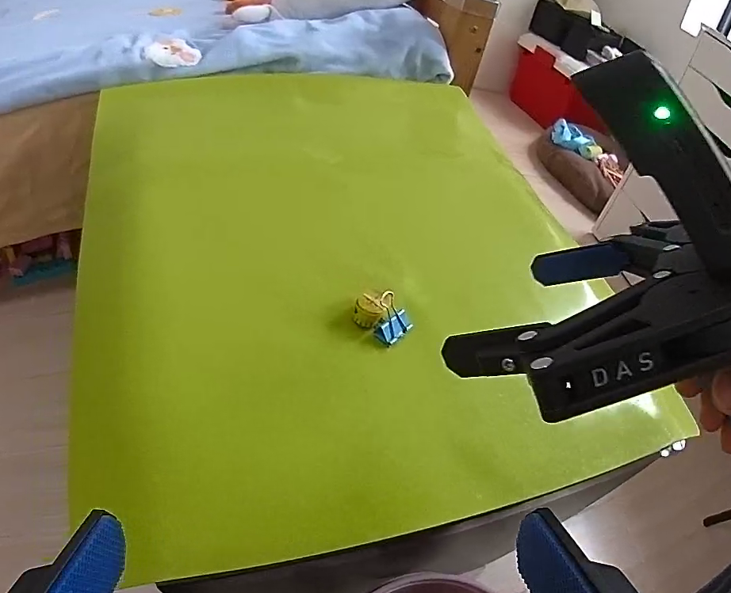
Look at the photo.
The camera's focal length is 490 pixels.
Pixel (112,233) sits 0.358 m from the camera.
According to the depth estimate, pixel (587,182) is 1.336 m from the camera.
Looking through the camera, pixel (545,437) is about 0.301 m away.
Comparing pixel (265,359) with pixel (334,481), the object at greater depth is pixel (265,359).
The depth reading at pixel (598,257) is 0.239 m.
